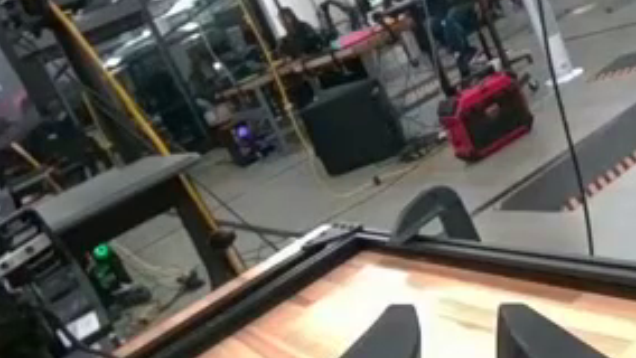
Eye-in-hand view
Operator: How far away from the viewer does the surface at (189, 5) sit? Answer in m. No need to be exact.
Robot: 5.6m
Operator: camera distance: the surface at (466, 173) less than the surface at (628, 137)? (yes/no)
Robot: no
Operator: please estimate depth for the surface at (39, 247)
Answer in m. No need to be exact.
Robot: 0.6m
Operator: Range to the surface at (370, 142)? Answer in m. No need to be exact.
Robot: 4.7m
